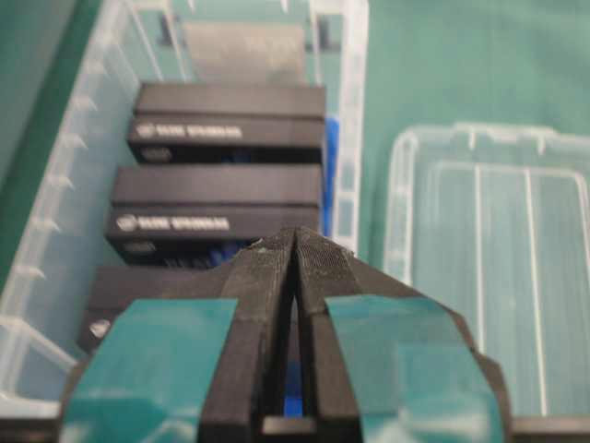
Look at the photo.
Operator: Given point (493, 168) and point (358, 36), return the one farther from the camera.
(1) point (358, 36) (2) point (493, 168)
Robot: 2
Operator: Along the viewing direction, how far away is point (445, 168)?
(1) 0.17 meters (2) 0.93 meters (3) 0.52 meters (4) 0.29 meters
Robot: 3
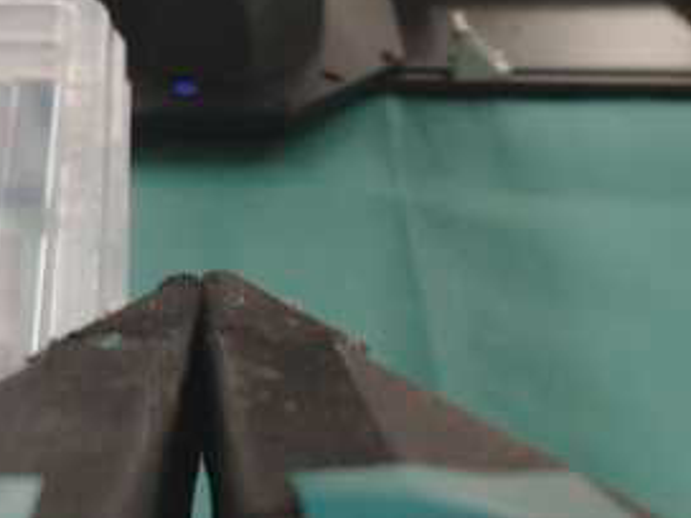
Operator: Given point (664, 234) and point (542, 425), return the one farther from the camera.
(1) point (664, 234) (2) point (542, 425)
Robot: 1
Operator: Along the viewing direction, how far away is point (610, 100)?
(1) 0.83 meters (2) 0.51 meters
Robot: 1
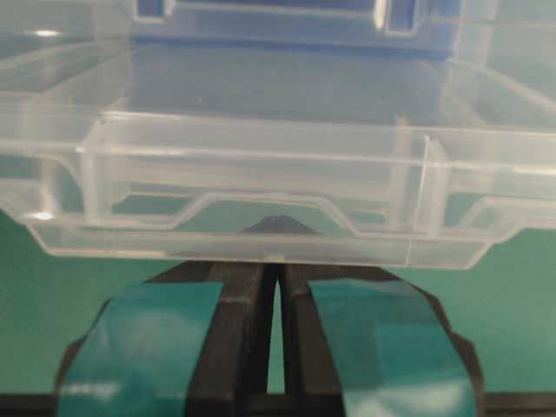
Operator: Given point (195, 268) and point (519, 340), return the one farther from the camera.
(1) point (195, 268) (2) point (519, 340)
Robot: 2
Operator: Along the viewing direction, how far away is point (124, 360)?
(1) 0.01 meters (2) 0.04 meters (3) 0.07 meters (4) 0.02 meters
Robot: 3
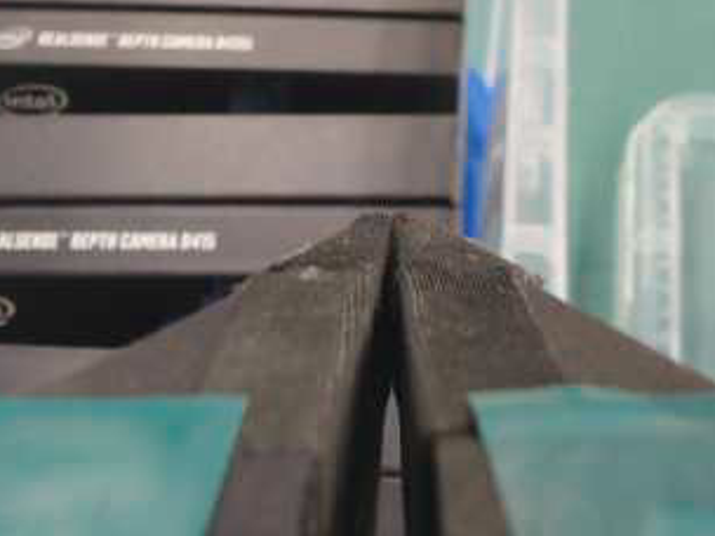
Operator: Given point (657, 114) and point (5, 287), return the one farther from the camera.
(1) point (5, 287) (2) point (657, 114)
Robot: 2
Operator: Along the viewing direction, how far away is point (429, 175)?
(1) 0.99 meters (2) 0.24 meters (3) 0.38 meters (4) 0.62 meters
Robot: 3
